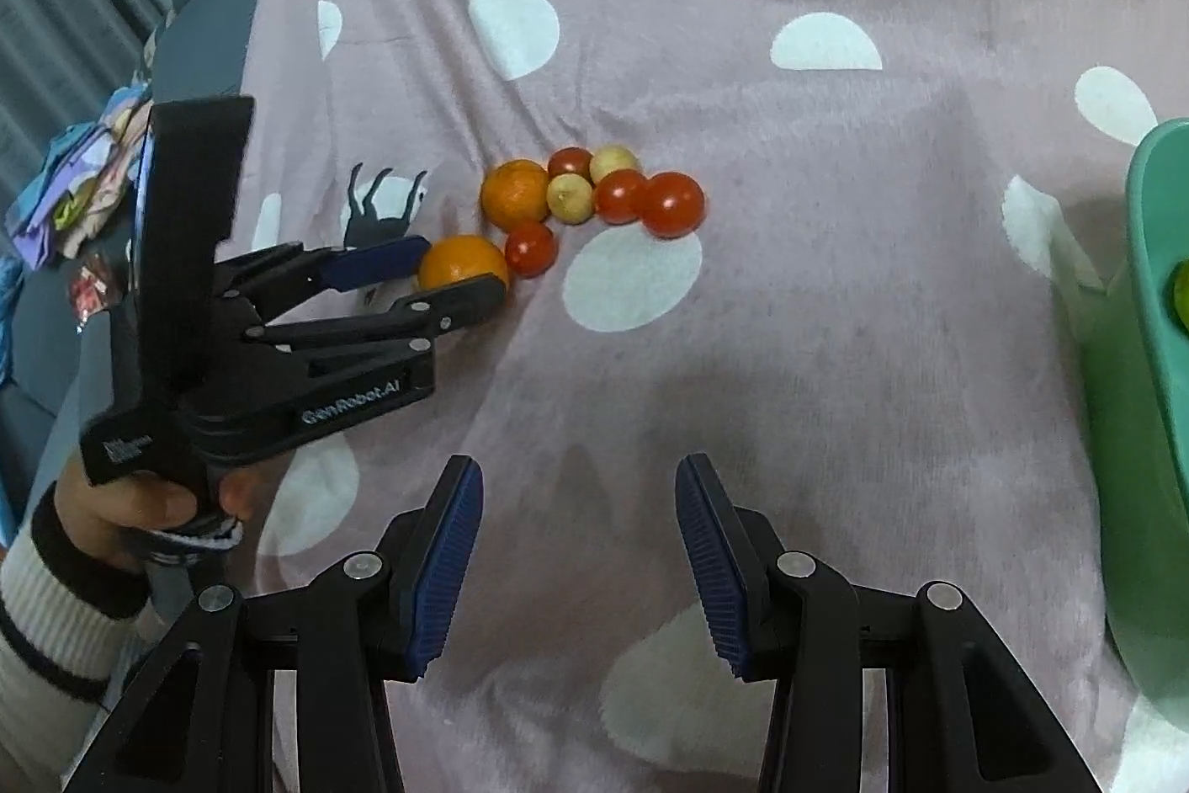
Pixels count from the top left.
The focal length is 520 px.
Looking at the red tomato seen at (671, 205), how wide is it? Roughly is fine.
32 mm
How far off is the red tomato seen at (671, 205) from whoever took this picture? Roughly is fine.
229 mm
